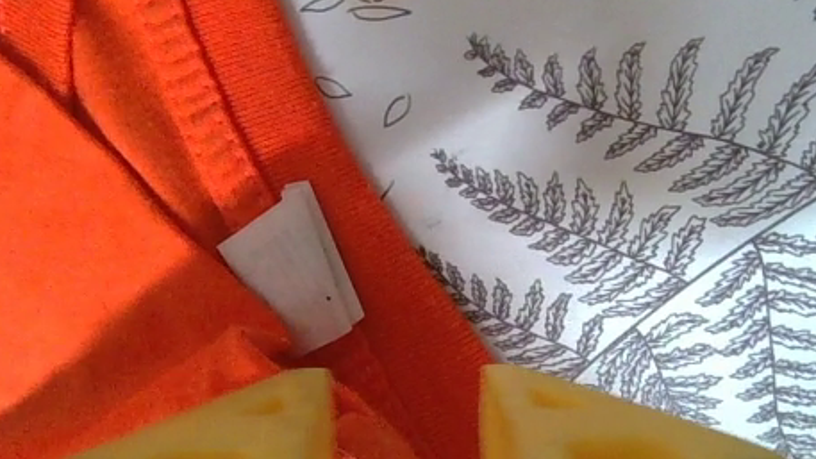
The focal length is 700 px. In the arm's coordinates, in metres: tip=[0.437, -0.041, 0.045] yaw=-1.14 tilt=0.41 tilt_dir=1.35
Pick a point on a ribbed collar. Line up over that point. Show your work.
Ribbed collar: at (209, 63)
Spot straight below the gripper: (461, 310)
Offset right in the picture ≈ -0.043 m
Offset up in the picture ≈ 0.042 m
Picture right, in the arm's axes = (cos(yaw), sin(yaw)) = (cos(-1.14), sin(-1.14)) = (0.418, -0.909)
Picture up, in the arm's axes = (-sin(yaw), cos(yaw)) = (0.909, 0.418)
Move = offset right × picture right + offset up × picture up = -0.043 × (0.418, -0.909) + 0.042 × (0.909, 0.418) = (0.020, 0.057) m
Target = tip + move = (0.437, -0.041) + (0.020, 0.057) = (0.457, 0.016) m
Distance to move = √(0.020² + 0.057²) = 0.060 m
Lined up already (within 0.02 m)? 0.060 ≥ 0.02, so no
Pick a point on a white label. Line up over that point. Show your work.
White label: at (291, 268)
Spot straight below the gripper: (461, 310)
Offset right in the picture ≈ -0.029 m
Offset up in the picture ≈ 0.007 m
Picture right, in the arm's axes = (cos(yaw), sin(yaw)) = (cos(-1.14), sin(-1.14)) = (0.418, -0.909)
Picture up, in the arm's axes = (-sin(yaw), cos(yaw)) = (0.909, 0.418)
Move = offset right × picture right + offset up × picture up = -0.029 × (0.418, -0.909) + 0.007 × (0.909, 0.418) = (-0.006, 0.029) m
Target = tip + move = (0.437, -0.041) + (-0.006, 0.029) = (0.431, -0.012) m
Distance to move = √((-0.006)² + 0.029²) = 0.030 m
Lined up already (within 0.02 m)? 0.030 ≥ 0.02, so no
